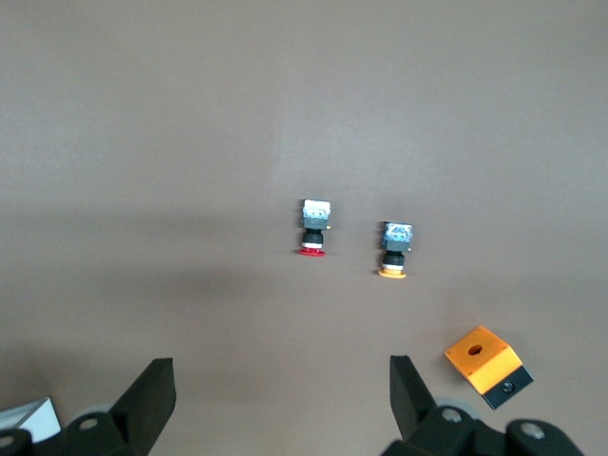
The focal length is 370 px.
Q: How far would I have to move to get from the point at (315,284) to the point at (297,164) in a straight line? I need it in centimeters. Digits only.
A: 17.3
Q: Let me check the distance from the point at (229,435) to the point at (38,388). I need it in centimeters. Digits only.
A: 28.3
Q: What is the direct line distance between the point at (104,370) and the point at (539,237)? I need it in centimeters. Digits only.
A: 67.3
Q: How far back from the lens is the point at (360,388)? I need it in centimeters. Digits only.
A: 56.3
Q: What's the distance from my viewpoint to the point at (38,388)? I need it in centimeters. Digits only.
A: 52.3
Q: what depth is the point at (229,435) at
I need it in centimeters. Digits only.
A: 55.6
Q: Determine whether the point at (297,164) is located at a distance greater than 27 cm from the camera.
A: Yep
Q: From the camera's point of view, is the point at (104,370) more than 30 cm away?
A: Yep
